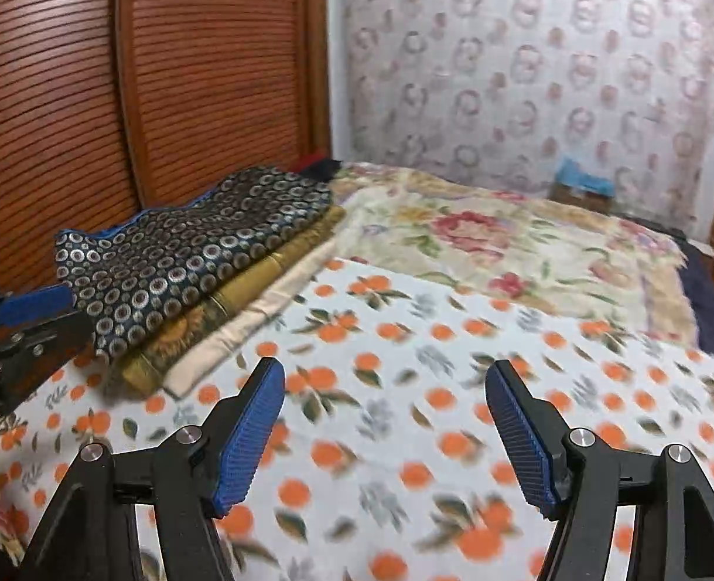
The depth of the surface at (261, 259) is 34.2 centimeters.
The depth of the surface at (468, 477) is 20.8 centimeters.
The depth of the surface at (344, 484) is 21.3 centimeters.
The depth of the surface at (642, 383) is 23.8 centimeters.
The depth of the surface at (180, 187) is 87.0 centimeters.
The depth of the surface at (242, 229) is 33.4 centimeters.
